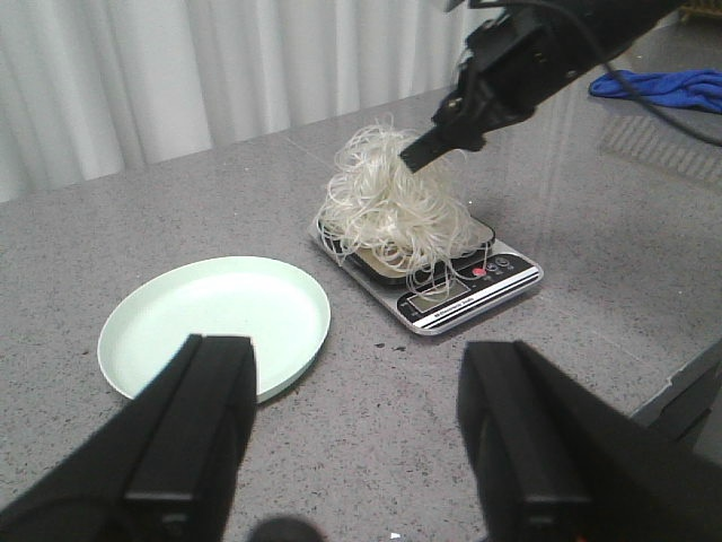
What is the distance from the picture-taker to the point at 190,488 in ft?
0.24

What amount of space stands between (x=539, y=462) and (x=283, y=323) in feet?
1.32

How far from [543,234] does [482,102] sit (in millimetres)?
237

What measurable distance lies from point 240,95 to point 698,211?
618mm

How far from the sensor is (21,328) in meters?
0.49

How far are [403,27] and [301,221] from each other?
1.559 ft

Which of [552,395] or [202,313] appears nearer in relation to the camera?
[552,395]

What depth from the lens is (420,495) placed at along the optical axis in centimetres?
34.5

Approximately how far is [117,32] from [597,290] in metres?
0.63

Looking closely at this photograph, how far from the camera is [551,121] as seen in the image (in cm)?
86.4

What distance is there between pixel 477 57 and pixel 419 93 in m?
0.62

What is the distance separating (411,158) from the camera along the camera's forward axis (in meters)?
0.46

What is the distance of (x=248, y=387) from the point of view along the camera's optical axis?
105mm

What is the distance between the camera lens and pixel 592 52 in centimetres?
36.6

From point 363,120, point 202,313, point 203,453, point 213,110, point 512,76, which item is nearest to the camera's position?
point 203,453

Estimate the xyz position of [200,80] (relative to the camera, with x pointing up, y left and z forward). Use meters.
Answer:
(0.225, 0.221, 0.759)

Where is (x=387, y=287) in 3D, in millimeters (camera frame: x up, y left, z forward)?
(-36, -22, 483)

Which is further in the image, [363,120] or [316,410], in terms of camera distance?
[363,120]

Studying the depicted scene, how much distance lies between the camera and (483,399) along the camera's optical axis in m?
0.10

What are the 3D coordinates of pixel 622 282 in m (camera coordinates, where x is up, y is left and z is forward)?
(-0.034, -0.242, 0.518)

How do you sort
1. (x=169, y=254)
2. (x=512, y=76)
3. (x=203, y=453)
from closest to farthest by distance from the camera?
(x=203, y=453), (x=512, y=76), (x=169, y=254)

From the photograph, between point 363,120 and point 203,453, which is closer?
point 203,453

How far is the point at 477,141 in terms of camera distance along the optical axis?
0.43 meters
